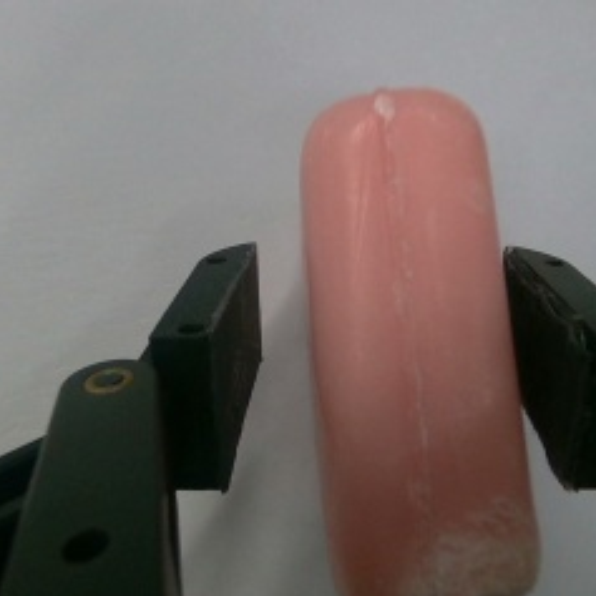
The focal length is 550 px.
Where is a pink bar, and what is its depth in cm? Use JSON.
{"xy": [428, 504], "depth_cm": 7.2}
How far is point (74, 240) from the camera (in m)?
0.130
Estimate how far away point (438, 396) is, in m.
0.075
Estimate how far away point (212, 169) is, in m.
0.135
